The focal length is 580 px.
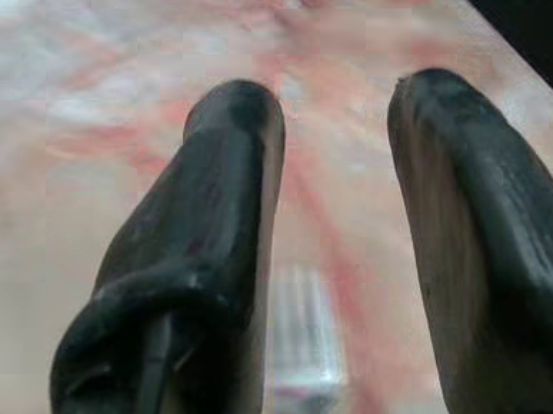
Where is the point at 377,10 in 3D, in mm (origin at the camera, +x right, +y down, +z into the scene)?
(93, -180, 513)

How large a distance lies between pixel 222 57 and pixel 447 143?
40.3 cm

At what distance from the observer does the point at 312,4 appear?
1.746 feet

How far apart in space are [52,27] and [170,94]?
205 millimetres

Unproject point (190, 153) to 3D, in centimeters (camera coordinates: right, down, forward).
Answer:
(-1.1, -0.7, 7.3)

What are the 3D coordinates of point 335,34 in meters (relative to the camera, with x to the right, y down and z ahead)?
(0.049, -0.144, 0.475)

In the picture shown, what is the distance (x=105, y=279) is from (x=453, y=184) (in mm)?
44

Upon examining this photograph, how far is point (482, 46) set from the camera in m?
0.443

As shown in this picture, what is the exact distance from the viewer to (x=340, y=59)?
43.7cm

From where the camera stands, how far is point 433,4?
0.516m

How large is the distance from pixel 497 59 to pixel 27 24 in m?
0.425

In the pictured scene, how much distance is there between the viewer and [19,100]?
16.74 inches

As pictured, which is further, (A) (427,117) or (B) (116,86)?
(B) (116,86)

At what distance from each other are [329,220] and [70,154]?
0.567 feet

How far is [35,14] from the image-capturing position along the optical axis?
571mm

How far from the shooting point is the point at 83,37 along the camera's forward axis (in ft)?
1.672

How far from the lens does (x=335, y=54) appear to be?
0.445 metres

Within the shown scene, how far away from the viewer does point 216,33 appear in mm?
495

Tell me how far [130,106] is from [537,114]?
0.272 meters
